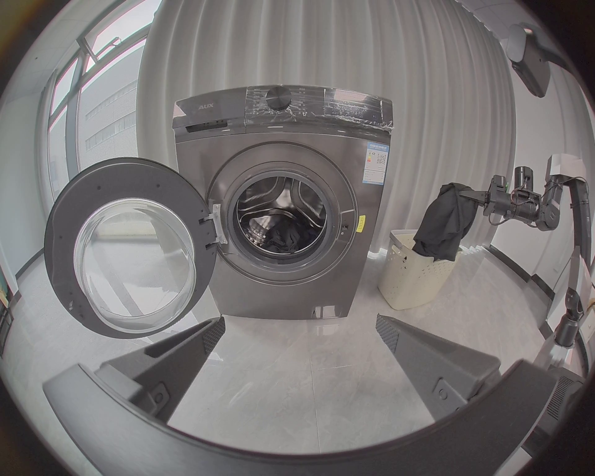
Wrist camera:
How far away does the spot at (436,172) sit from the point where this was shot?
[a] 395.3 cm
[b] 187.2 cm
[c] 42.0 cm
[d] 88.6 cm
d
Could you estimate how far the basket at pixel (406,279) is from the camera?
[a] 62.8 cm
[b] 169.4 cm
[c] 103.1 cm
a
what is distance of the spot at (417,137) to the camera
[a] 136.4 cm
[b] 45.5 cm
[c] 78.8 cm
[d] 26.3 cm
c
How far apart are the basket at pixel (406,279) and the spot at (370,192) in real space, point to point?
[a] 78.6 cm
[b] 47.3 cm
b
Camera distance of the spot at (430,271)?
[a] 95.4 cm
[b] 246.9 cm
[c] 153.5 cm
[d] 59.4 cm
d
